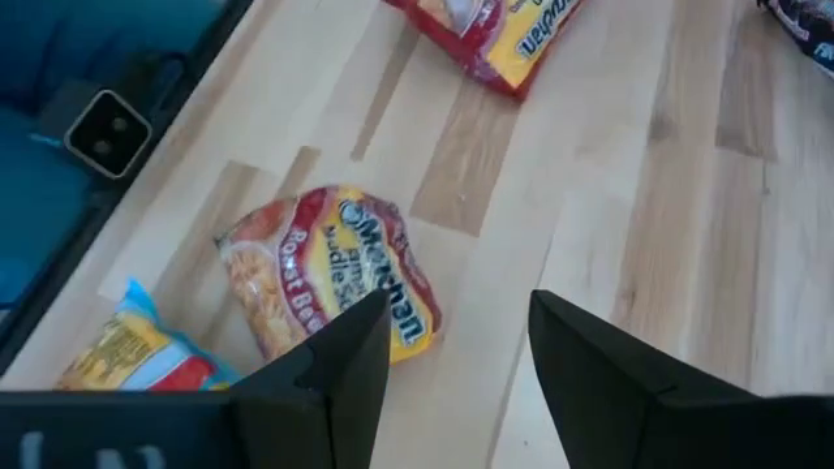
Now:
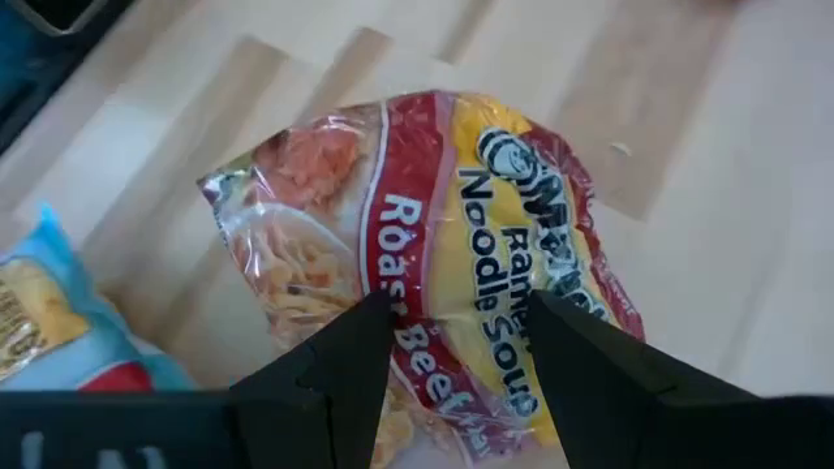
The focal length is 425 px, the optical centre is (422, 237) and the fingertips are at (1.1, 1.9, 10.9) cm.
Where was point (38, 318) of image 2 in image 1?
[145, 337]
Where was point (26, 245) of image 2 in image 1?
[125, 302]
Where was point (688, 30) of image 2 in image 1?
[494, 124]
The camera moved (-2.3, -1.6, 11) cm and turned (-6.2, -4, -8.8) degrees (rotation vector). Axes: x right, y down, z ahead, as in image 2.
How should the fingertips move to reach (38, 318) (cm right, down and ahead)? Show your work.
Same point in image 1: (145, 337)
Lens distortion: small
Corrected for the turn = (145, 337) rotated by (6.2, 4, 8.8) degrees = (181, 248)
Parallax in x = 181 - 38 = 143 px
Pixels from centre = 181 - 422 = -241 px
Depth = (focal length × move right - pixels from centre × move ahead) / parallax = (425 × (-2.3) - (-241) × 11) / 143 = (-977.5 - (-2651)) / 143 = 1673.5 / 143 = 11.7 cm
Right of the camera = (x - centre x) × depth / focal length = (38 - 422) × 11.7 / 425 = -10.6 cm
Down from the camera = (y - centre y) × depth / focal length = (318 - 237) × 11.7 / 425 = 2.2 cm
Offset = (right, down, depth) - fingertips = (-10.6, 2.2, 11.7) - (1.1, 1.9, 10.9) = (-11.7, 0.3, 0.8) cm
Would closing now pinch that exact spot? no
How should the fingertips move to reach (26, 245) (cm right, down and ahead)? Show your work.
Same point in image 1: (125, 302)
Lens distortion: small
Corrected for the turn = (125, 302) rotated by (6.2, 4, 8.8) degrees = (166, 212)
Parallax in x = 166 - 26 = 140 px
Pixels from centre = 166 - 422 = -256 px
Depth = (focal length × move right - pixels from centre × move ahead) / parallax = (425 × (-2.3) - (-256) × 11) / 140 = (-977.5 - (-2816)) / 140 = 1838.5 / 140 = 13.1 cm
Right of the camera ≈ -12.4 cm
Down from the camera ≈ 0.3 cm
Offset = (right, down, depth) - fingertips = (-12.4, 0.3, 13.1) - (1.1, 1.9, 10.9) = (-13.5, -1.6, 2.2) cm
Would closing now pinch that exact spot? no
